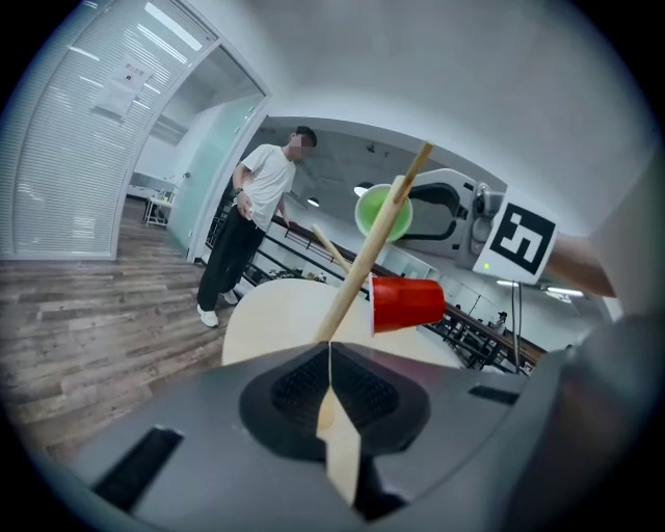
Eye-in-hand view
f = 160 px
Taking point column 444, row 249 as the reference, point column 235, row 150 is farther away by 1226 millimetres.
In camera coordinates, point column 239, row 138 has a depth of 1349 millimetres.
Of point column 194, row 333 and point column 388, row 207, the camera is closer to point column 388, row 207.
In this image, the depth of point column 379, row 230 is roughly 156 millimetres.
